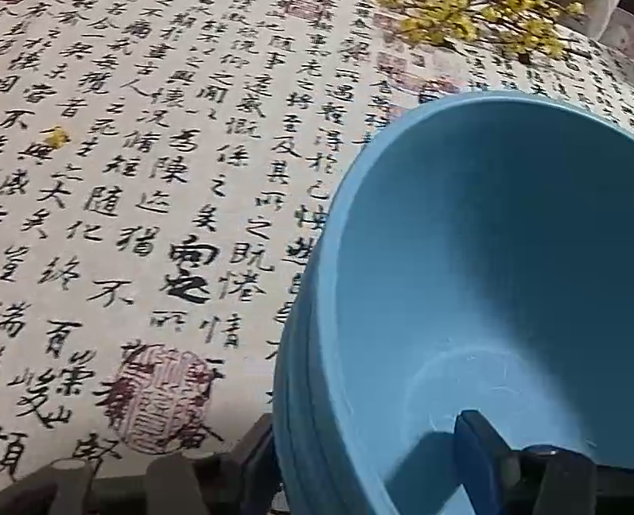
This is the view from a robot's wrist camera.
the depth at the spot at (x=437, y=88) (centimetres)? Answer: 50.6 centimeters.
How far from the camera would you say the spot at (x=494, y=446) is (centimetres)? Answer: 12.0 centimeters.
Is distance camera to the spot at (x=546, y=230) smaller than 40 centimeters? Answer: Yes.
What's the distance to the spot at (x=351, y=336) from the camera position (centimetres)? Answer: 14.3 centimeters.
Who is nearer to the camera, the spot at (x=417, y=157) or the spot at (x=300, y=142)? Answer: The spot at (x=417, y=157).
